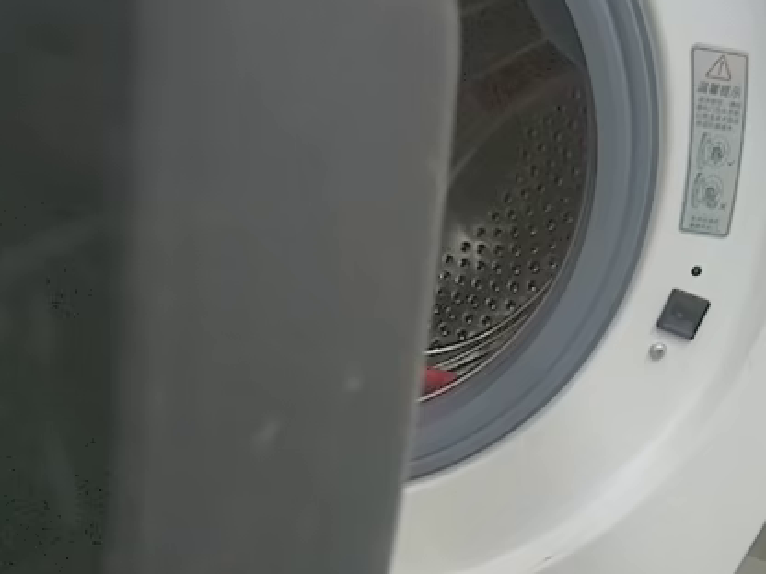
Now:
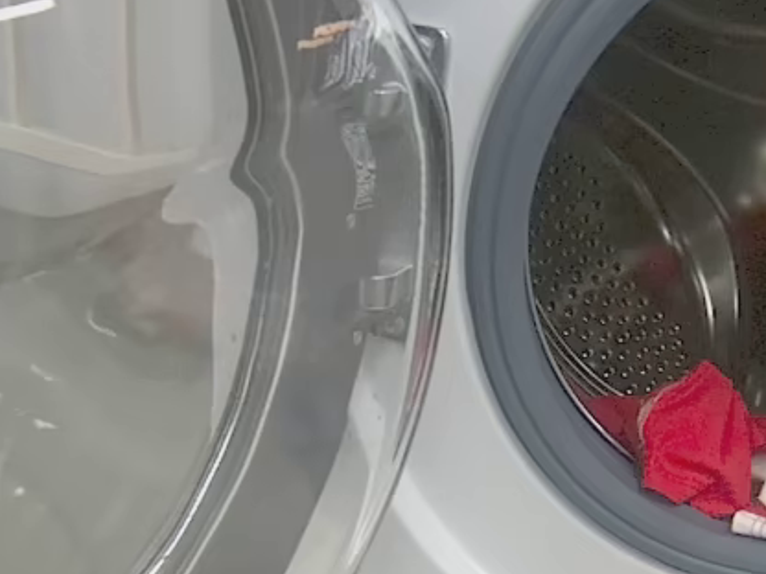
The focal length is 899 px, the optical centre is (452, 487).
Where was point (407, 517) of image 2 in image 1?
out of view
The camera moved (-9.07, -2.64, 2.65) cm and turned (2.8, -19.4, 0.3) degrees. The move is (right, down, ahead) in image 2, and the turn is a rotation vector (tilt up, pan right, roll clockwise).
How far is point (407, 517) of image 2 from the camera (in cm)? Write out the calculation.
Match in image 1: out of view, so can't triangulate
Estimated depth ~ 49.0 cm
